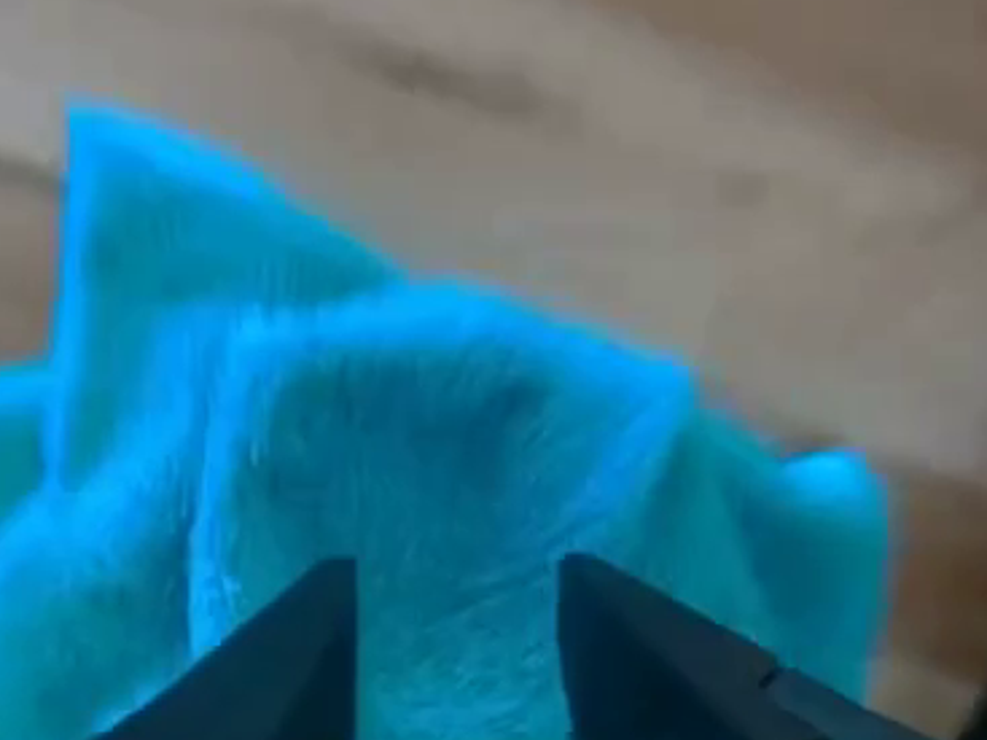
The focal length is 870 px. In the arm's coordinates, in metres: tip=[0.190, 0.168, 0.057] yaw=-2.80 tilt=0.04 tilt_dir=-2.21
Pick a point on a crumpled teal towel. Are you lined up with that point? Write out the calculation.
Crumpled teal towel: at (399, 469)
Where the gripper would land: (450, 519)
Gap right in the image ≈ -0.008 m
Gap up in the image ≈ 0.008 m
Image right, in the arm's axes = (cos(yaw), sin(yaw)) = (cos(-2.80), sin(-2.80)) = (-0.942, -0.335)
Image up, in the arm's axes = (-sin(yaw), cos(yaw)) = (0.335, -0.942)
Move = gap right * image right + gap up * image up = -0.008 * (-0.942, -0.335) + 0.008 * (0.335, -0.942) = (0.010, -0.005) m
New position = tip + move = (0.190, 0.168) + (0.010, -0.005) = (0.200, 0.163) m
Length of the move = sqrt(0.010^2 + (-0.005)^2) = 0.011 m
Lined up (within 0.02 m)? 0.011 < 0.02, so yes
